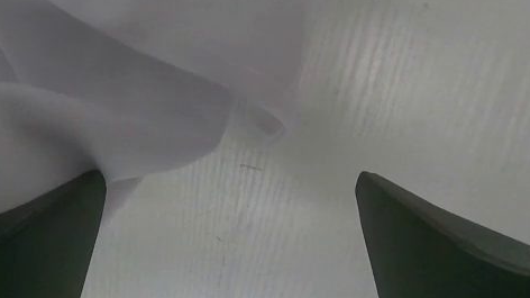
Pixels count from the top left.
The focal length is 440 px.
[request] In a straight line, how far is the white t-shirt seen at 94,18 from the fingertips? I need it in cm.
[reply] 9.0 centimetres
